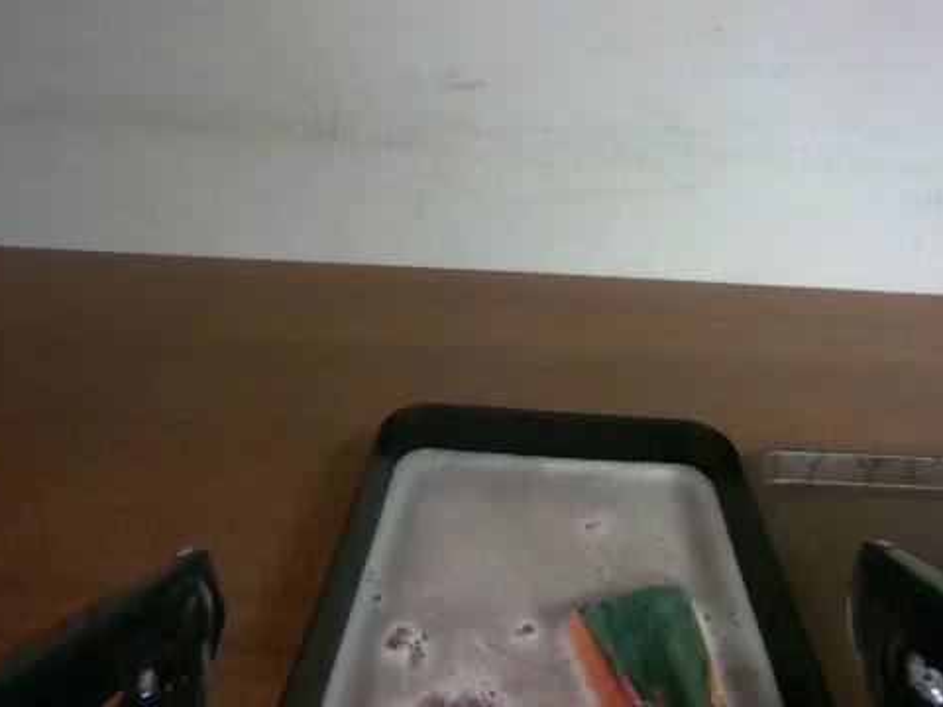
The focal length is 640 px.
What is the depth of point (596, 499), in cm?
33.5
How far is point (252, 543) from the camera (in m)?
0.31
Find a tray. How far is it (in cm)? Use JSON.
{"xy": [492, 480], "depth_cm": 34.3}
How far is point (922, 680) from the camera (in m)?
0.08
